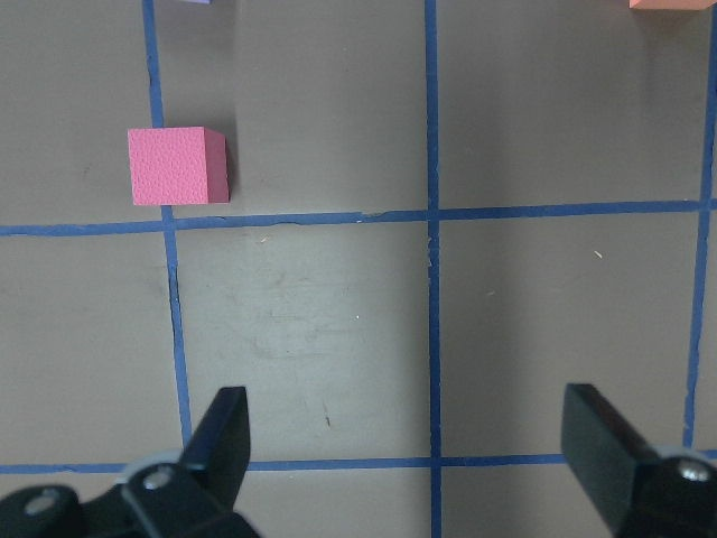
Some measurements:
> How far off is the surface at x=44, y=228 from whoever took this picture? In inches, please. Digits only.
18.9
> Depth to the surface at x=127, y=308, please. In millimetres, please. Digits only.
491
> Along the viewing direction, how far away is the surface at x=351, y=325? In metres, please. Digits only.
0.489
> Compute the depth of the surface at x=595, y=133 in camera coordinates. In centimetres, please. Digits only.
45.5
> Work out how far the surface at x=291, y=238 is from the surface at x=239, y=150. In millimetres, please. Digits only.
90
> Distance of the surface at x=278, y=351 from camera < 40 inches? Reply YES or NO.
YES
